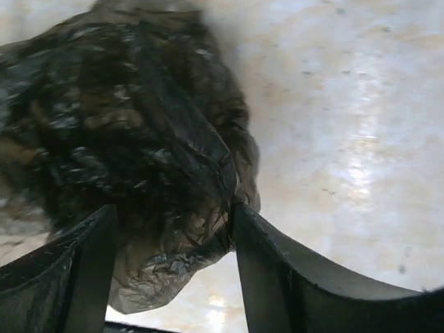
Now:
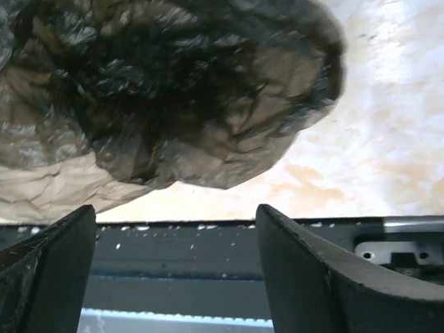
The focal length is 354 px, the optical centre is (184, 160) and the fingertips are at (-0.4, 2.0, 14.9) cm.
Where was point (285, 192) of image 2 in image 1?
[240, 315]
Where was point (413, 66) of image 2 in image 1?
[367, 224]
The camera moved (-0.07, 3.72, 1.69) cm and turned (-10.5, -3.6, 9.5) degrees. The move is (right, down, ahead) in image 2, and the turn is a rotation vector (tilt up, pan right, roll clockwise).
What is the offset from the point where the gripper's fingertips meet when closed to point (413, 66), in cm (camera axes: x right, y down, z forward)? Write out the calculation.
In image 1: (367, 224)
Lens distortion: small
Corrected for the turn = (367, 224) rotated by (10.5, 3.6, -9.5) degrees = (397, 126)
Disparity in y = 126 - 66 = 60 px
Pixels from centre = 126 - 160 = -34 px
Depth = (focal length · move down - pixels from centre · move ahead) / disparity = (354 · 3.72 - (-34) · 1.69) / 60 = (1316.88 - (-57.46)) / 60 = 1374.34 / 60 = 22.9 cm
Right of the camera ≈ 15.0 cm
Down from the camera ≈ -6.2 cm
From the fingertips = (right, down, depth) - fingertips = (15.0, -6.2, 22.9) - (-0.4, 2.0, 14.9) = (15.4, -8.2, 8.0) cm
If I closed now, would that point be between the fingertips? no
